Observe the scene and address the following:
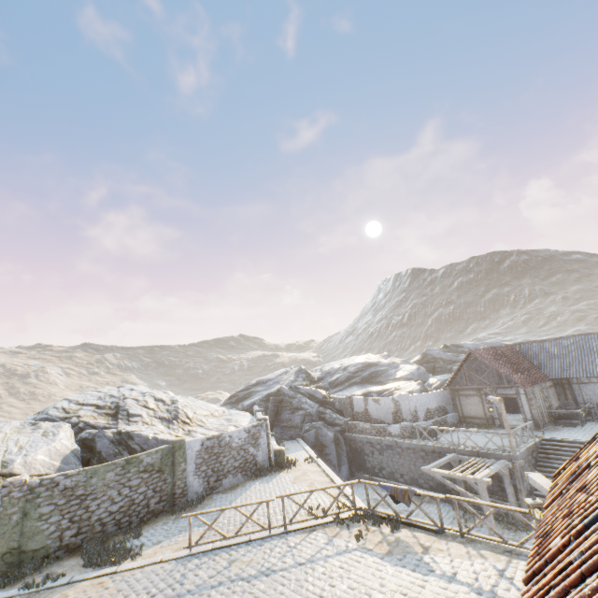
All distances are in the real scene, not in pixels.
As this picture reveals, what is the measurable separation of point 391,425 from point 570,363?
14758mm

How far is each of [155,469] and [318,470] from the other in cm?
911

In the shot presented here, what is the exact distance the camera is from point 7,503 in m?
11.1

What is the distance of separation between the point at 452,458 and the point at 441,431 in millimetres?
5167

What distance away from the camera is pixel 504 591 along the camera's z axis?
7.40 m

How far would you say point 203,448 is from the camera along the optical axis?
16703 millimetres

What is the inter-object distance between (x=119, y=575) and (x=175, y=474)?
5192mm

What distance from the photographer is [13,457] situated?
43.1ft

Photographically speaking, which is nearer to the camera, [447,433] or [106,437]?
[106,437]

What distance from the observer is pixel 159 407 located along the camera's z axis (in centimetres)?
2425

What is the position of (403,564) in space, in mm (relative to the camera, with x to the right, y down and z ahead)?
(3079, 7856, 8836)

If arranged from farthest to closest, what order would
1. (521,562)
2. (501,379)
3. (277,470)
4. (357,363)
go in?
(357,363) > (501,379) > (277,470) > (521,562)

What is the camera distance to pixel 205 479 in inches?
643

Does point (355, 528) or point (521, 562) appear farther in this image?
point (355, 528)

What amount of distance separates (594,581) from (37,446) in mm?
19665

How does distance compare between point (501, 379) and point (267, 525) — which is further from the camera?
point (501, 379)

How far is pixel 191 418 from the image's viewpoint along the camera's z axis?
957 inches

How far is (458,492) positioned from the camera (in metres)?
18.7

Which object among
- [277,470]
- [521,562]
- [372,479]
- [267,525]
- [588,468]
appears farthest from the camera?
[372,479]

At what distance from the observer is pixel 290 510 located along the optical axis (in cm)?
1324

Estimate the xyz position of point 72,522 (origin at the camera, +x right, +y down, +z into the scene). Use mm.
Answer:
(-9271, 9157, 12234)

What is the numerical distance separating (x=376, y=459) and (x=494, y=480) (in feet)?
29.1

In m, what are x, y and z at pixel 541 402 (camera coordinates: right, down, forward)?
(17.68, 7.53, 21.80)
